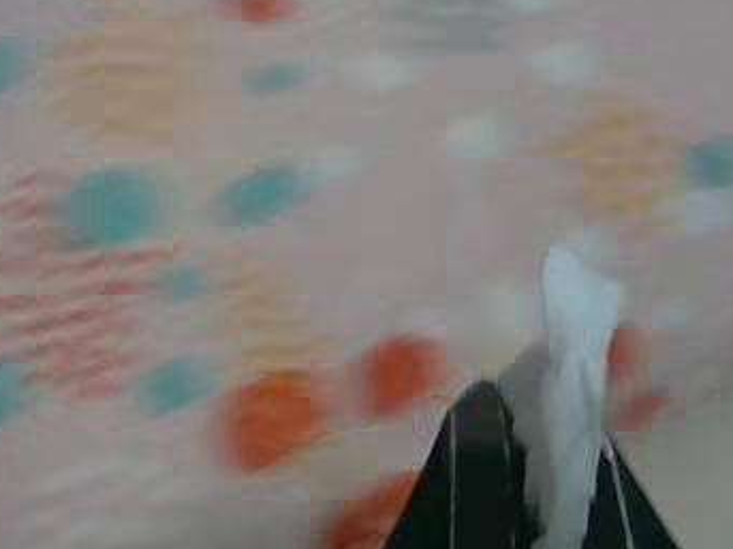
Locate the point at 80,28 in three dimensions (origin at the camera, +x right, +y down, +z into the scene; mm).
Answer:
(-98, -85, 308)

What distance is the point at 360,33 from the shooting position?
0.31m

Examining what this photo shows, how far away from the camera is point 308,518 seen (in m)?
0.28

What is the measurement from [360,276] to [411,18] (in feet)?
0.35

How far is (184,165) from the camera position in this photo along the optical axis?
11.22 inches

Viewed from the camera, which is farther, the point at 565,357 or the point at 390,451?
the point at 390,451

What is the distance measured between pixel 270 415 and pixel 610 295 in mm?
189

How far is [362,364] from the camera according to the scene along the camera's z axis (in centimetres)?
27.8

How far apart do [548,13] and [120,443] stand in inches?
8.63

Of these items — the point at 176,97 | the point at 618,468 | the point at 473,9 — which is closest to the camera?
the point at 618,468

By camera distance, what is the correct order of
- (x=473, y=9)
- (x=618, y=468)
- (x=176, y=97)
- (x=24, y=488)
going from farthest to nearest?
(x=473, y=9), (x=176, y=97), (x=24, y=488), (x=618, y=468)

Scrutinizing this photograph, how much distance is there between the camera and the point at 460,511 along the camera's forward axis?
78 mm

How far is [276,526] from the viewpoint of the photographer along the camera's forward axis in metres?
0.27

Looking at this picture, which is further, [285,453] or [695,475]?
[695,475]

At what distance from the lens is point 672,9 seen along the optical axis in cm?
34.4

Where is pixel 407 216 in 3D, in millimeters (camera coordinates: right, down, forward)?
(14, -19, 290)

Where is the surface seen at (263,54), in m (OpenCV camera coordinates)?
(-0.035, -0.077, 0.305)

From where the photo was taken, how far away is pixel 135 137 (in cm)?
28.8

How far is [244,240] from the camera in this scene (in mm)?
279

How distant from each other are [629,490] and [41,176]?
245 millimetres

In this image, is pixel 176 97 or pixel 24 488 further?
pixel 176 97

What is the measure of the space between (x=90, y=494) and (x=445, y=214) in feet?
0.46

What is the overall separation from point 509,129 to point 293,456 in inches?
5.34
